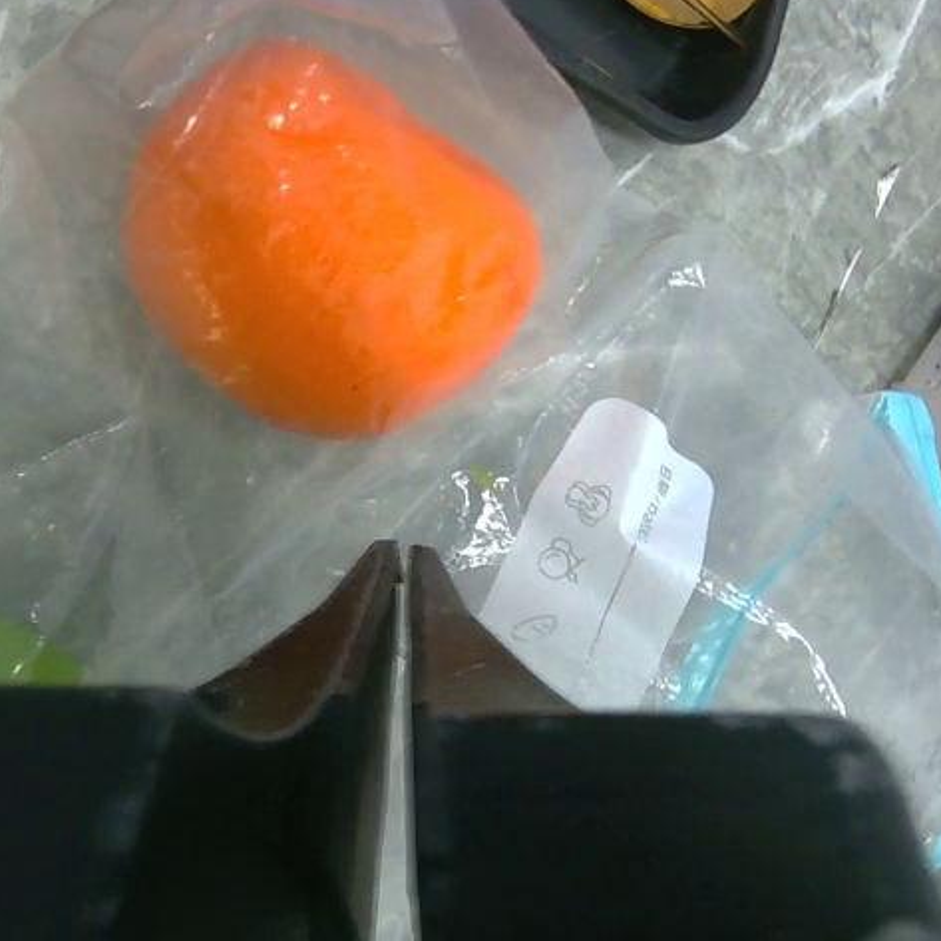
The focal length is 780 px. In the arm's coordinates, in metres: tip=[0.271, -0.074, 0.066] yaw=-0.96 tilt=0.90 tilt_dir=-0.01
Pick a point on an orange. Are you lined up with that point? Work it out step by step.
Orange: pixel (325, 253)
Going straight down, the gripper lands at: (281, 504)
Gap right in the picture ~ -0.018 m (as if seen from straight overhead; perspective puts the point's pixel right of the landing spot)
Gap up in the picture ~ 0.056 m
Picture right, in the arm's axes = (cos(yaw), sin(yaw)) = (cos(-0.96), sin(-0.96)) = (0.574, -0.819)
Picture up, in the arm's axes = (-sin(yaw), cos(yaw)) = (0.819, 0.574)
Move = gap right * picture right + gap up * picture up = -0.018 * (0.574, -0.819) + 0.056 * (0.819, 0.574) = (0.036, 0.047) m
New position = tip + move = (0.271, -0.074) + (0.036, 0.047) = (0.307, -0.027) m
Distance to move = sqrt(0.036**2 + 0.047**2) = 0.059 m
Lined up (within 0.02 m)? 0.059 >= 0.02, so no
